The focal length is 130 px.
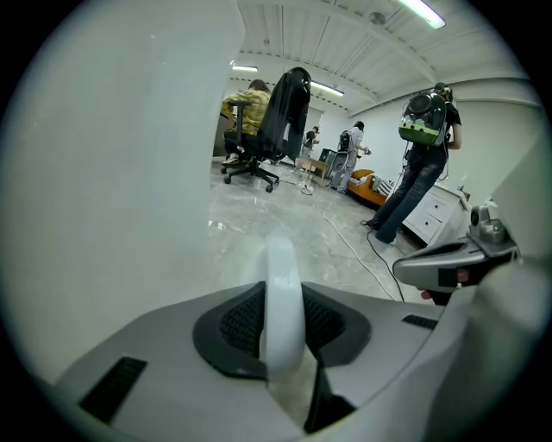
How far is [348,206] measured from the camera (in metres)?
1.565

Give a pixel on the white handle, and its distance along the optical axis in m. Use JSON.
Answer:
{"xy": [282, 297], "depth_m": 0.088}

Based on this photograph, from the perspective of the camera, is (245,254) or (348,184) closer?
(245,254)

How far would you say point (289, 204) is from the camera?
1.018 m

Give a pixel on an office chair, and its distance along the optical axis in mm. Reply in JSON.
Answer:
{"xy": [279, 129], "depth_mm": 877}

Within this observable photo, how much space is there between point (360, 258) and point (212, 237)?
735 mm

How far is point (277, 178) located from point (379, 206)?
1.895 m

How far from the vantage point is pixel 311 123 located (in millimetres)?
3866

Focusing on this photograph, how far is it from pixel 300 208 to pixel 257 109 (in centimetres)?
94.6

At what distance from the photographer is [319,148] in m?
4.162

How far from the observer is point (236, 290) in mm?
89

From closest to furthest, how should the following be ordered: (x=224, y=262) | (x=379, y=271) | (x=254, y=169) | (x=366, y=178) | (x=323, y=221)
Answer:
(x=224, y=262) → (x=379, y=271) → (x=323, y=221) → (x=254, y=169) → (x=366, y=178)

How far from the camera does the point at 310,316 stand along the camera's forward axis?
76 millimetres

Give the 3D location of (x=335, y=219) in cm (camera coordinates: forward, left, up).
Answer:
(100.5, -49.0, -0.3)

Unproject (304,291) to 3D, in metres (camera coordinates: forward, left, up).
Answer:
(0.089, -0.022, -0.054)

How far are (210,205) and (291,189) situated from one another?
0.984 m

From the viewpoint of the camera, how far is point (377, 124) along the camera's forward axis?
231.5 centimetres

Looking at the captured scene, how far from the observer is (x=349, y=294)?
0.070 meters

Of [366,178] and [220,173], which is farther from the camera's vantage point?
[366,178]
